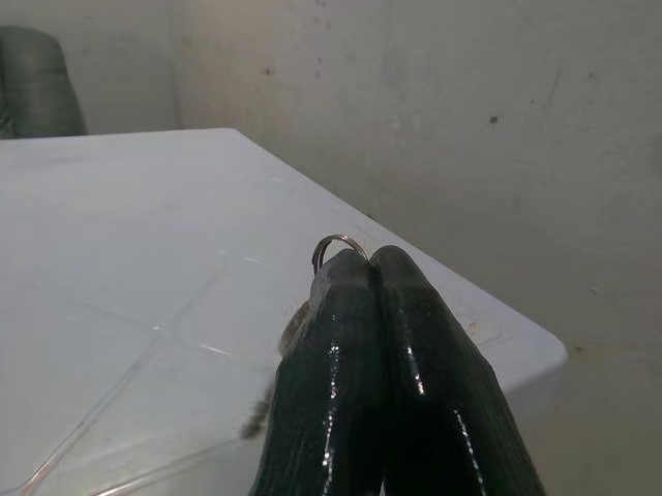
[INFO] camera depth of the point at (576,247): 0.411 metres
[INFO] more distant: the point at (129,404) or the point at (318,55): the point at (318,55)
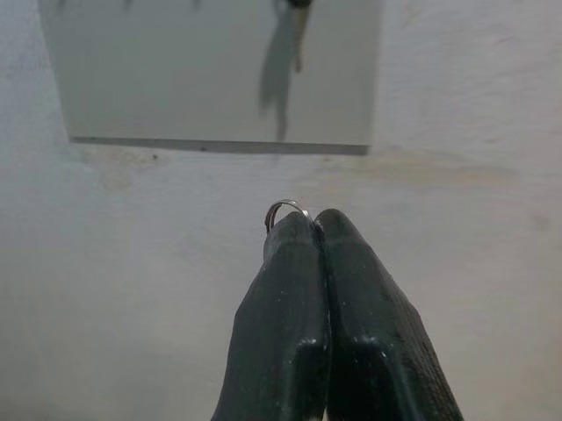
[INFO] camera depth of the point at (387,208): 0.312 metres
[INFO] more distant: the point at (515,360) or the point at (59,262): the point at (59,262)
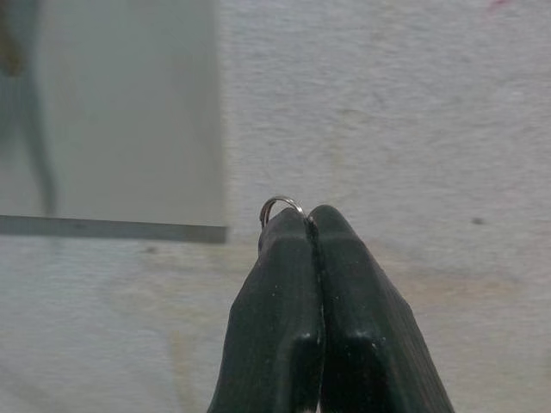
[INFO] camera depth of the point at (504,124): 0.125 metres
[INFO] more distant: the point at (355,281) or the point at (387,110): the point at (387,110)
